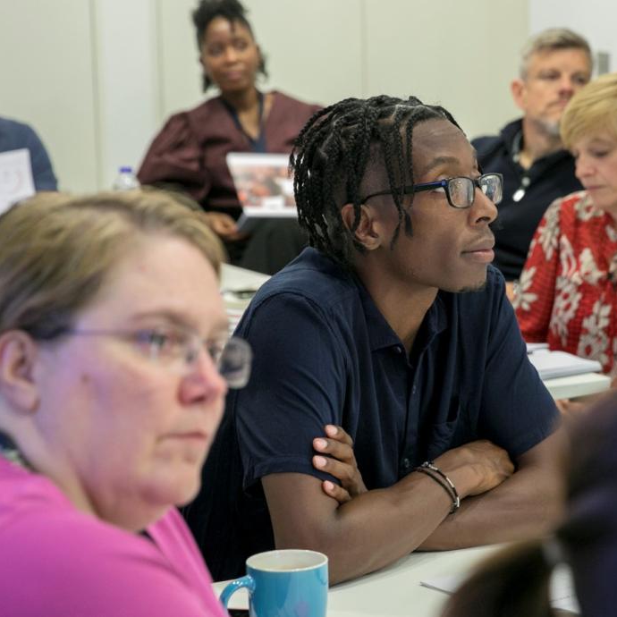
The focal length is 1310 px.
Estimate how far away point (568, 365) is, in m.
2.682
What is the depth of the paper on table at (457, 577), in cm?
71.1
